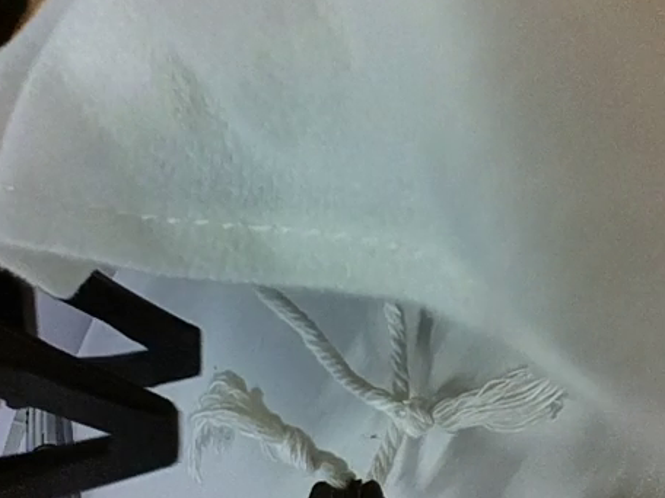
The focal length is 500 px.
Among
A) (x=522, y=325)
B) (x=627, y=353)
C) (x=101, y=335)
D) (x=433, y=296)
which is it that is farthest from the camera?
(x=101, y=335)

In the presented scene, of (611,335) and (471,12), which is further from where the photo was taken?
(471,12)

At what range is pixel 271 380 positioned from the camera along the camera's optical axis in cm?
18.2

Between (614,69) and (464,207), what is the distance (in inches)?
2.14

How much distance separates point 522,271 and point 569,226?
0.016 m

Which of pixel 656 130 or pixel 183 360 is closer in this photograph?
pixel 656 130

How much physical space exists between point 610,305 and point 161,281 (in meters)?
0.305

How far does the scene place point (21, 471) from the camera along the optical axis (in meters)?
0.098

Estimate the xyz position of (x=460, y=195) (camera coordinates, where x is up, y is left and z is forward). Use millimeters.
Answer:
(14, -33, 126)

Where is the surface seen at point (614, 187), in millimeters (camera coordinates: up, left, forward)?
(15, -66, 104)

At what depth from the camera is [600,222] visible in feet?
0.344

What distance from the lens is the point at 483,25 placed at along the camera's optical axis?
0.120 metres

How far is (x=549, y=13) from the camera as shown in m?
0.117

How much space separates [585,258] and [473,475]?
0.198ft

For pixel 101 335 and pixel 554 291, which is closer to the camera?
pixel 554 291

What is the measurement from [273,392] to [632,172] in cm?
14.1

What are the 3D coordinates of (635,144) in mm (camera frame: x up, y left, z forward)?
(25, -71, 102)

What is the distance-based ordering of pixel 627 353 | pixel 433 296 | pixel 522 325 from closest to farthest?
pixel 627 353 → pixel 522 325 → pixel 433 296

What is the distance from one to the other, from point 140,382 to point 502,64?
14.6 cm

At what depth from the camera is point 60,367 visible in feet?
0.316

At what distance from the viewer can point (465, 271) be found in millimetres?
128

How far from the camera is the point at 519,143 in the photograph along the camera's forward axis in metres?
0.119

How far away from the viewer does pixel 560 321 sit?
105 millimetres
